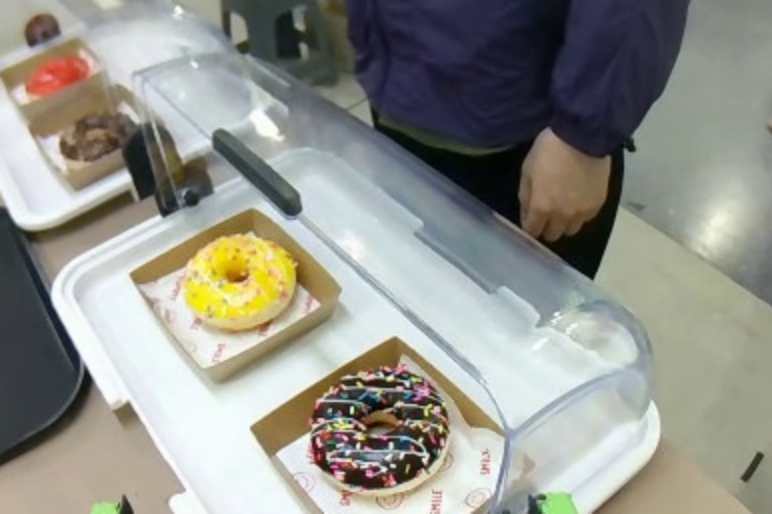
Is the yellow donut seen at 243,279 less than 2 in wide from edge to edge?
No.

Could you check if the yellow donut seen at 243,279 is to the left or right of the chocolate donut seen at 95,135 in this image?
Right.

Considering only the vertical axis of the image, is the yellow donut seen at 243,279 down or up from the chocolate donut seen at 95,135?
Down.

